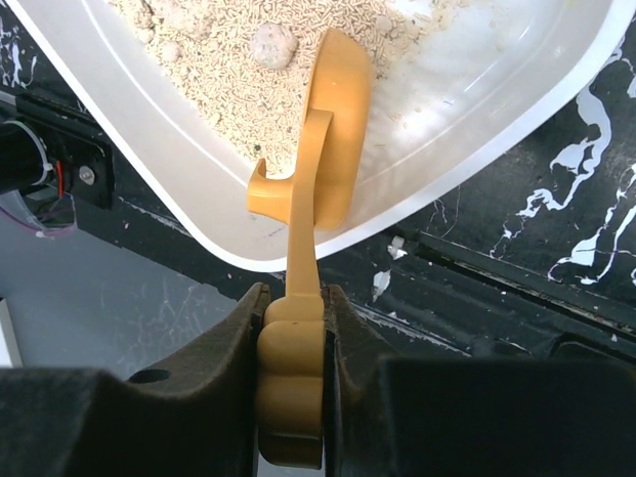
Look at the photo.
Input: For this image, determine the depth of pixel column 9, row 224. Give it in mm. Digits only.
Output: 546
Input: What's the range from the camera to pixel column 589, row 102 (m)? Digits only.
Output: 0.240
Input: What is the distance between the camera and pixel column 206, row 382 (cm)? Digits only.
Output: 6.9
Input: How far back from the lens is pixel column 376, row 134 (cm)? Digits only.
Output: 29.4
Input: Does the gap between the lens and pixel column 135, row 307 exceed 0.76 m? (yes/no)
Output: No.
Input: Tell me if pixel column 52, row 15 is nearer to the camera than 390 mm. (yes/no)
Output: Yes.
